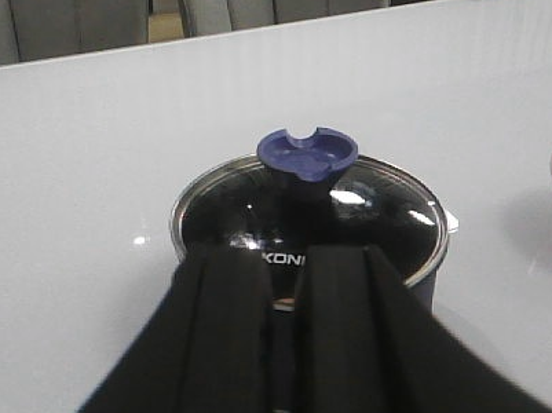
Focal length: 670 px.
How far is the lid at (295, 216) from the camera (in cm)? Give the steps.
True size ≈ 16.5 cm
Endpoints: (174, 239), (430, 192)
Size in the image = √((430 − 174)² + (239 − 192)²) = 260 px
Depth = focal length × true size / size in the image = 670 × 16.5 / 260 = 42.5 cm
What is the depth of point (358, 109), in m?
0.764
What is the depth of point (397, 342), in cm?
8.5
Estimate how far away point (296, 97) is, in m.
0.795
